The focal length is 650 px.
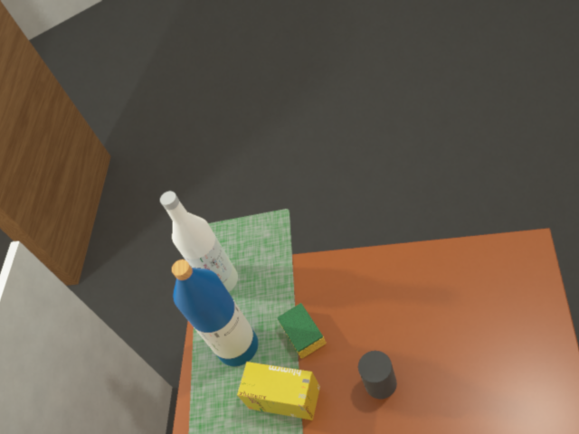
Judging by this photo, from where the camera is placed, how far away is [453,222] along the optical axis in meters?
2.215

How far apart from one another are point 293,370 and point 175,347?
1120 mm

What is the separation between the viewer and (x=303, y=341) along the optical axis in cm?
123.4

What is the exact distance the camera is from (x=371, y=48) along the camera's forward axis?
2.826 metres

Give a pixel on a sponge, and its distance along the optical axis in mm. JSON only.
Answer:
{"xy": [301, 330], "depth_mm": 1248}

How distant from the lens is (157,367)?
2167 mm

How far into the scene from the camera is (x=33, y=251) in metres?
2.271

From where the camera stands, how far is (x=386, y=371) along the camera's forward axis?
111.4 centimetres

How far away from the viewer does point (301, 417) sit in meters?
1.179

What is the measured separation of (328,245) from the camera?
2285 mm

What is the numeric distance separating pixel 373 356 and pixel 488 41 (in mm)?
1943

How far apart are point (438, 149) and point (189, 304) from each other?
156.2 centimetres

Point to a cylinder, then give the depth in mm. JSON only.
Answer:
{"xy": [377, 374], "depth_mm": 1115}

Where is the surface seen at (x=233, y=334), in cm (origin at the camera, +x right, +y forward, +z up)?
(-10.3, 119.0, -21.8)

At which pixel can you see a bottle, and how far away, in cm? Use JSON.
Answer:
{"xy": [198, 241], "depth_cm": 123.4}

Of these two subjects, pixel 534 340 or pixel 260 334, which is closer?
pixel 534 340

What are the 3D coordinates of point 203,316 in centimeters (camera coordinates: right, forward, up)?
(-14.8, 110.5, -17.0)

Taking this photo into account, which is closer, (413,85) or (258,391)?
(258,391)

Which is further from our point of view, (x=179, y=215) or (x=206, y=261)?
(x=206, y=261)

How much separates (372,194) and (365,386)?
1.285 meters
